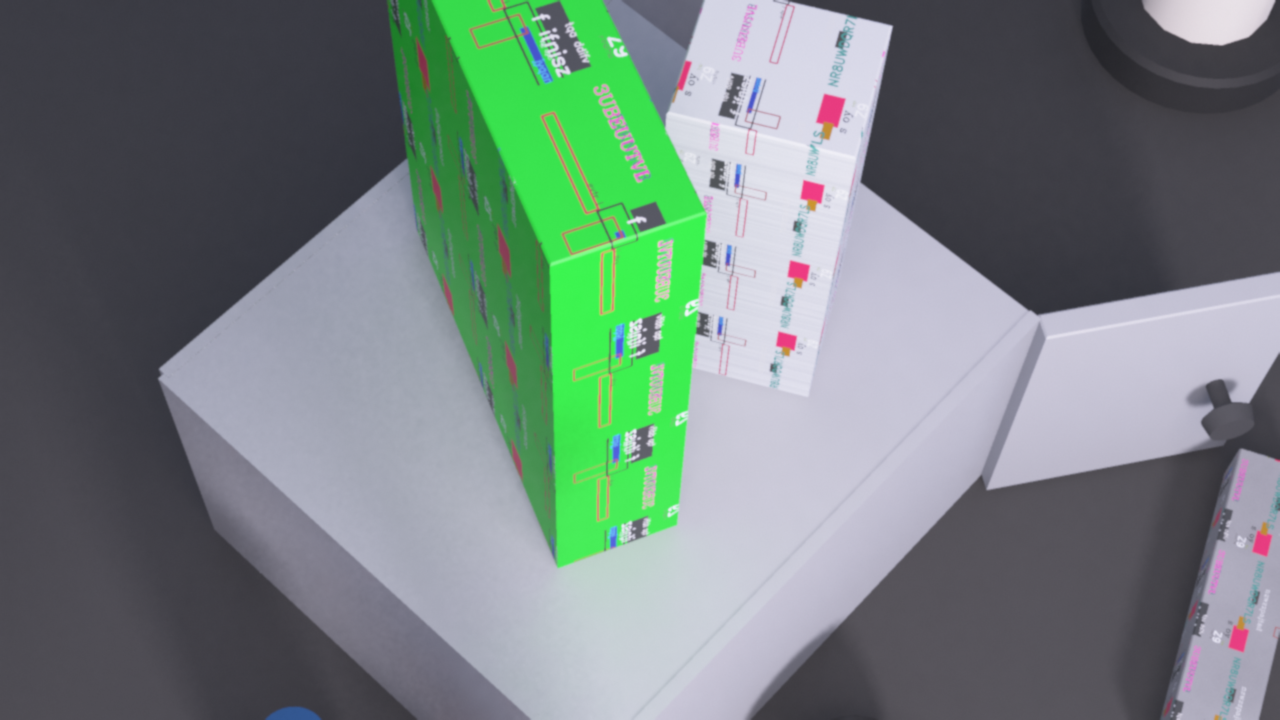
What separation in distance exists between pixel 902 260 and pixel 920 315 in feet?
0.105

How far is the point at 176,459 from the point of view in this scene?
122.2 cm

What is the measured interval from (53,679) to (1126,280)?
65.2 cm

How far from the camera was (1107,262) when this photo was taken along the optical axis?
129.7cm

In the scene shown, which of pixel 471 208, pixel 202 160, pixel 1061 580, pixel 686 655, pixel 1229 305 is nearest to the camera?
pixel 471 208

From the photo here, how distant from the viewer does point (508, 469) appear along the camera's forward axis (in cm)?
102.5

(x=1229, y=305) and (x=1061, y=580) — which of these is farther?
(x=1061, y=580)

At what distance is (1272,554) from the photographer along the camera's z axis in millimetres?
1171

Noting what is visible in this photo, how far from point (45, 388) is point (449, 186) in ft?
1.365

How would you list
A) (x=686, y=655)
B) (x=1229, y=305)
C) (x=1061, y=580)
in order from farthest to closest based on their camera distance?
1. (x=1061, y=580)
2. (x=1229, y=305)
3. (x=686, y=655)

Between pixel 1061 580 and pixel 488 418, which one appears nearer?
pixel 488 418

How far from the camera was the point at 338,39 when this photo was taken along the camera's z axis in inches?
53.53

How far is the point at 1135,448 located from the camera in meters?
1.214

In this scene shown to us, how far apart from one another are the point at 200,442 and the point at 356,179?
28.5 centimetres

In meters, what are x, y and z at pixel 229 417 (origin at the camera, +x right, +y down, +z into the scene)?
(-0.195, 0.027, 1.034)

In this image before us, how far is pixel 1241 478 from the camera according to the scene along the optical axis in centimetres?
119.2

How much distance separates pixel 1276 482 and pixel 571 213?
1.891ft

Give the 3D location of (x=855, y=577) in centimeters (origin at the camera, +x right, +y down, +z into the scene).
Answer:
(11.2, 11.3, 113.0)

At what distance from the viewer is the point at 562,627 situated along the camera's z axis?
0.988 meters

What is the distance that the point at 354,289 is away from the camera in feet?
3.504

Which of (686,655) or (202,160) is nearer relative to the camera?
(686,655)

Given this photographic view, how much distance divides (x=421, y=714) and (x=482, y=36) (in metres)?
0.456

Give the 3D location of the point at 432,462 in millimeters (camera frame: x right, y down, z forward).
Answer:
(-98, 48, 1025)
